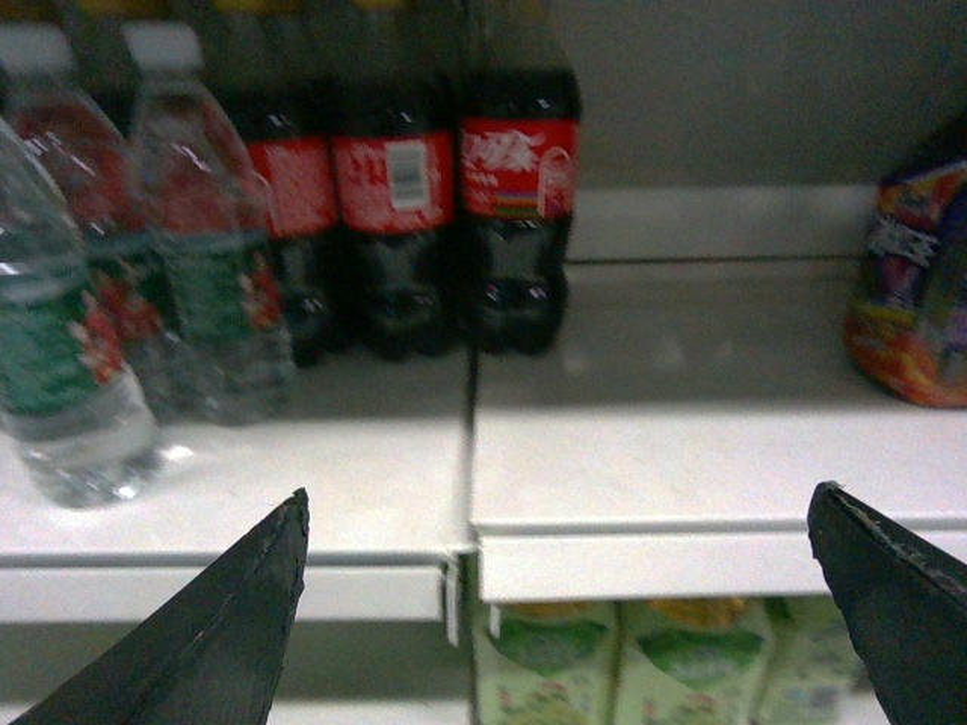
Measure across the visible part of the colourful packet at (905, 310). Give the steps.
Real size ≈ 14.6 cm
Edges: (905, 163), (905, 399)
Apparent size = 399 − 163 = 236 px
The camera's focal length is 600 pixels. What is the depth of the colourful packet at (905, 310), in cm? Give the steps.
Distance from the camera = focal length × real size ÷ apparent size = 600 × 14.6 ÷ 236 = 37.1 cm
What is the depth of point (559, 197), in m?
0.396
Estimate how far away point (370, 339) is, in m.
0.449
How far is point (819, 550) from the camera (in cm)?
9.7
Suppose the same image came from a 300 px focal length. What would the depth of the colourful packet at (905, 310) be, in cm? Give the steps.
Distance from the camera = focal length × real size ÷ apparent size = 300 × 14.6 ÷ 236 = 18.6 cm
